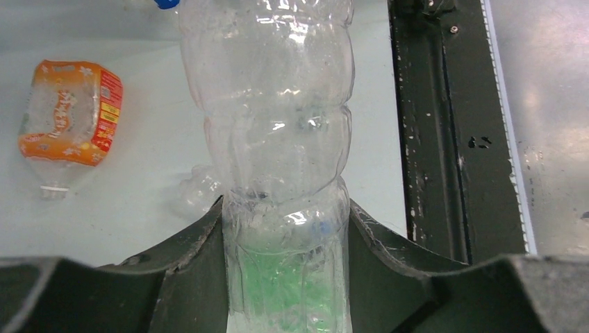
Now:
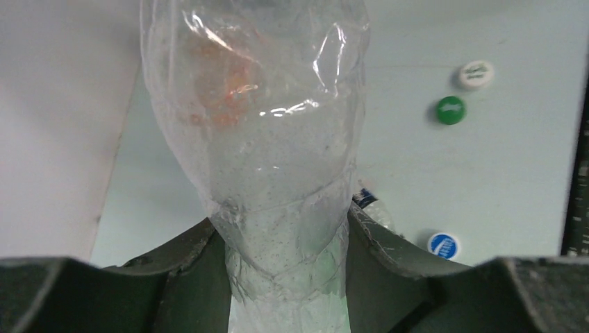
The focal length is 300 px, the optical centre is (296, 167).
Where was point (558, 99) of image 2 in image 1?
[383, 104]
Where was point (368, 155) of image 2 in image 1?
hidden
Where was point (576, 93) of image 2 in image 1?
[392, 99]
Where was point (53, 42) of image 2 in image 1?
out of view
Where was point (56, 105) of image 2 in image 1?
out of view
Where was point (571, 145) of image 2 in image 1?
[397, 135]
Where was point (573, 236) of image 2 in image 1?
[411, 199]
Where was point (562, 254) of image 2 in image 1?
[408, 214]
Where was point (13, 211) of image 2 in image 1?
out of view
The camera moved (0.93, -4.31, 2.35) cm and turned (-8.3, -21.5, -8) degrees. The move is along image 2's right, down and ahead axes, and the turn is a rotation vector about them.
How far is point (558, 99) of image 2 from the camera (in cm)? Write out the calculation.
Match in image 1: (383, 104)
Lens distortion: small
Corrected for the turn = (383, 104) rotated by (8.3, 21.5, 8) degrees = (550, 62)
Shift in y = 62 - 99 = -37 px
Pixels from centre = 62 - 167 = -105 px
Depth = (focal length * move down - pixels from centre * move ahead) / shift = (300 * (-4.31) - (-105) * 2.35) / (-37) = (-1293 - (-246.75)) / (-37) = -1046.25 / (-37) = 28.3 cm
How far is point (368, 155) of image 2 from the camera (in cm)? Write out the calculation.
Match in image 1: hidden, so can't triangulate
Estimated depth: about 36.5 cm
